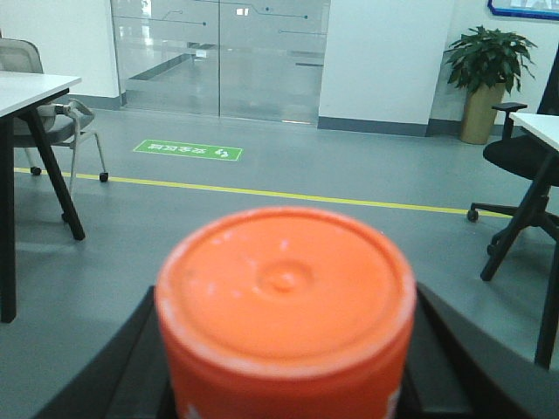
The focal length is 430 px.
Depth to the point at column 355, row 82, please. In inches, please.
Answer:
That's 153.2 in.
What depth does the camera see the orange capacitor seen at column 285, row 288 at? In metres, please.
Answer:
The camera is 0.079 m from the orange capacitor seen at column 285, row 288.
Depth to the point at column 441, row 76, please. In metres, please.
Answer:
Looks like 3.914 m.
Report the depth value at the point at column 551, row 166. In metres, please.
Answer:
1.669 m or so.
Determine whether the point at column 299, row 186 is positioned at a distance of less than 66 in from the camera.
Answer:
No
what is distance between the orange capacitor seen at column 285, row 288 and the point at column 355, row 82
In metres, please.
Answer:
About 4.004 m, straight-line.
